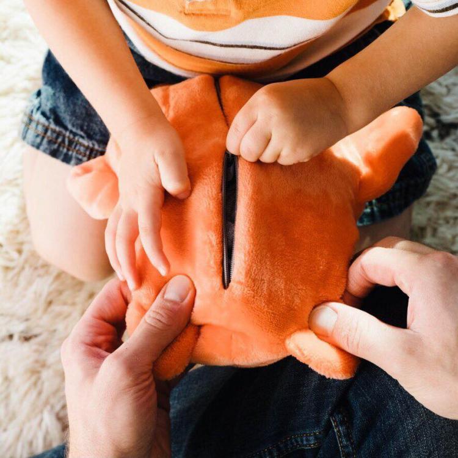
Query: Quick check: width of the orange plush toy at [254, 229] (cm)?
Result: about 22.0cm
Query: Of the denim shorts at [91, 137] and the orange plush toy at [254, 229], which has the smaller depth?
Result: the orange plush toy
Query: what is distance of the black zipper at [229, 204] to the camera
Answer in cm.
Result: about 43.6cm
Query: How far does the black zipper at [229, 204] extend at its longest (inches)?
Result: about 5.0in
